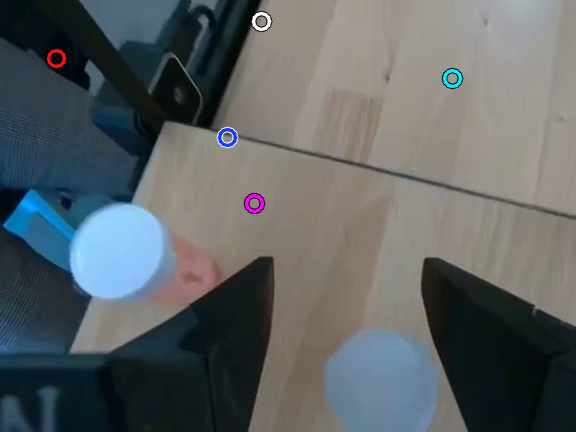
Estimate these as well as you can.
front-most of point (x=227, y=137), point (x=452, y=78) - Point (x=227, y=137).
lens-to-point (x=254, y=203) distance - 173 millimeters.
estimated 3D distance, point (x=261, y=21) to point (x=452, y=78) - 130 millimeters.
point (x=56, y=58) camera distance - 580 millimeters.
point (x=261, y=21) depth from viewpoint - 259 millimeters.
